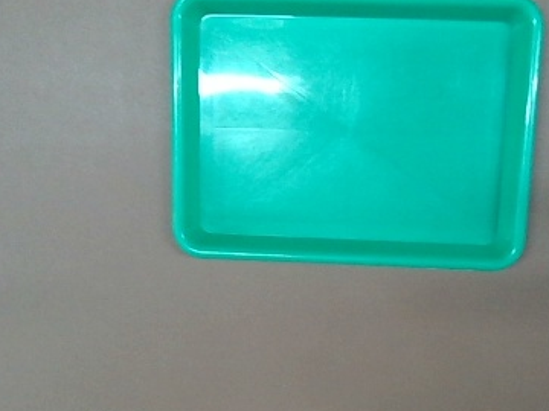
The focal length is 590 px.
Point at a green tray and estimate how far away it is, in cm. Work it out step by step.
Position in the image: (356, 125)
Edge pixels: (174, 125), (532, 131)
Apparent size = sqrt((532 - 174)^2 + (131 - 125)^2) = 358 px
Physical size: about 33.6 cm
Distance from the camera = focal length * physical size / apparent size = 590 * 33.6 / 358 = 55.4 cm
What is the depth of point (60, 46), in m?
0.572
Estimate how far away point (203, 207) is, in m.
0.594
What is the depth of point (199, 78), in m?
0.571
